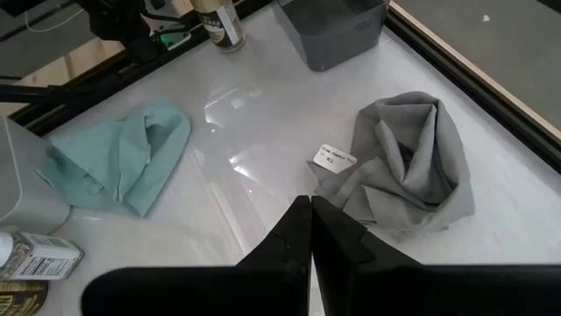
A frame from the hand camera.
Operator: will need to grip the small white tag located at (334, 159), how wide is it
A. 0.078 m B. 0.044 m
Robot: B.
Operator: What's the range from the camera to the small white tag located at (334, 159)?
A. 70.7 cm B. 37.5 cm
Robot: B.
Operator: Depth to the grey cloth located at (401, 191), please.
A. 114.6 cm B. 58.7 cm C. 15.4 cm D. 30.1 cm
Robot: D.
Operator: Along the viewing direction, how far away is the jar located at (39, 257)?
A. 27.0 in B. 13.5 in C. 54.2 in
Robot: B.
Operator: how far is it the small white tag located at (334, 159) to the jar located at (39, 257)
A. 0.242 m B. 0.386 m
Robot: B.
